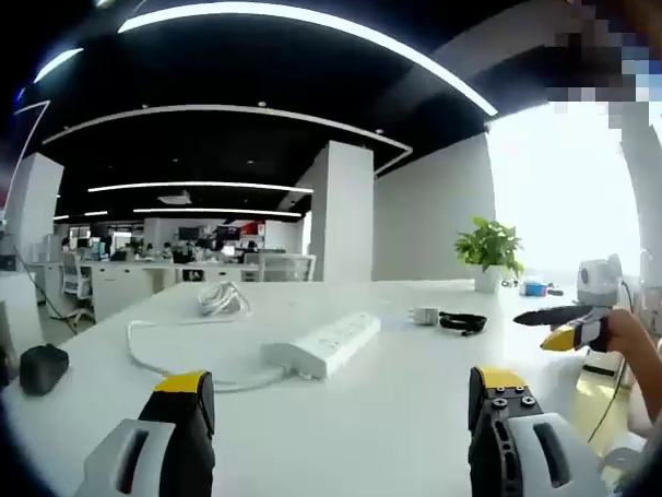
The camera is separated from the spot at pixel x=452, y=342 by 31.2 cm.
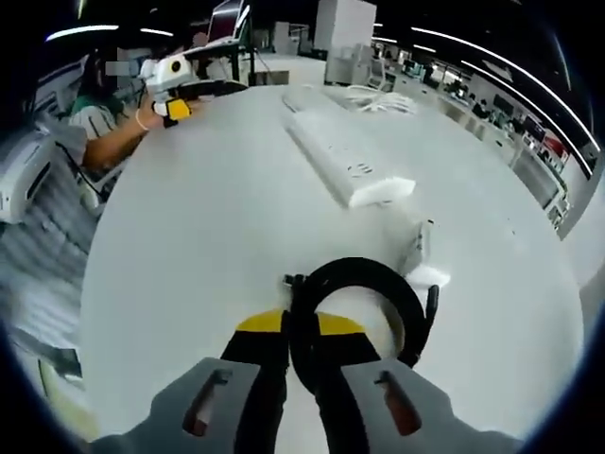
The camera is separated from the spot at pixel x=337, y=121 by 26.7 cm.
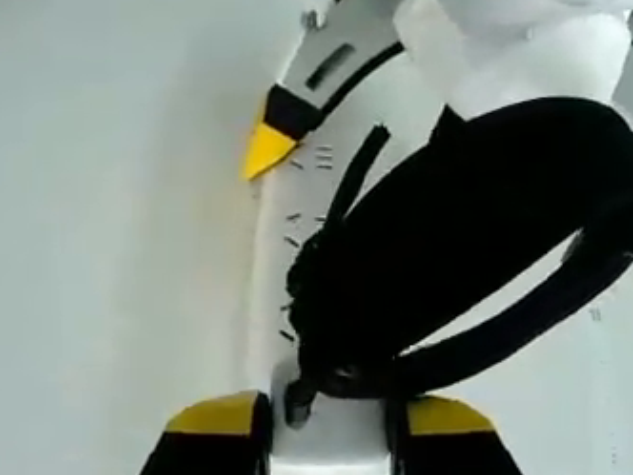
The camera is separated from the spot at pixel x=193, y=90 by 23.8 cm.
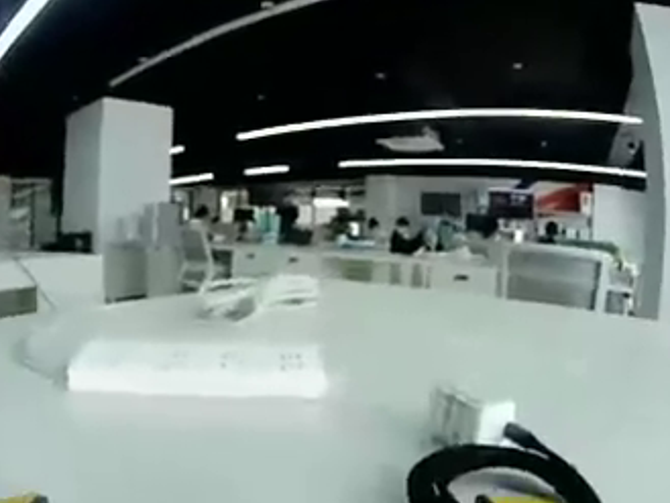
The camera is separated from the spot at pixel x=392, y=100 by 490.7 cm.
